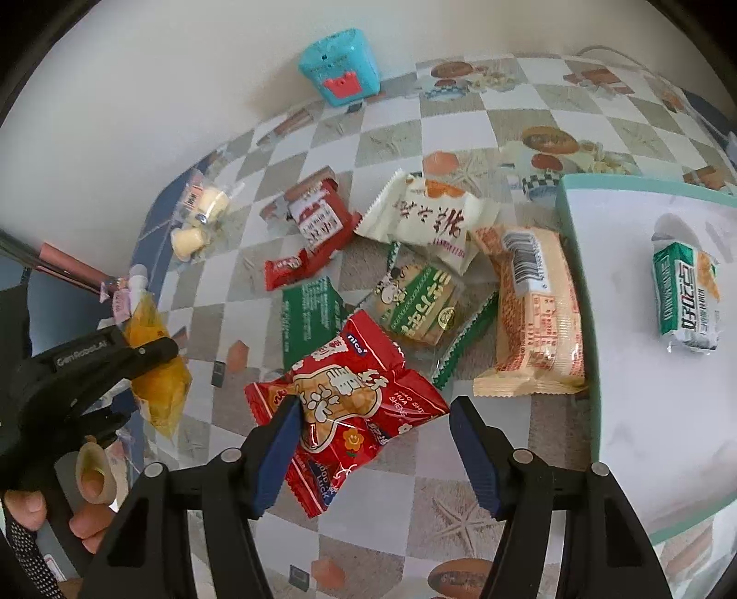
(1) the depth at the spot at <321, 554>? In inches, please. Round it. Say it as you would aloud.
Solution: six inches
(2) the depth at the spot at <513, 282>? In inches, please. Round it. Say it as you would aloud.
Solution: five inches
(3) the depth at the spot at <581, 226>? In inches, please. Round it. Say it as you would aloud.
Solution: six inches
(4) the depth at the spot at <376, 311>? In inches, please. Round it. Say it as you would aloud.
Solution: seven inches
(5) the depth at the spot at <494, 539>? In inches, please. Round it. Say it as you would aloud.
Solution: five inches
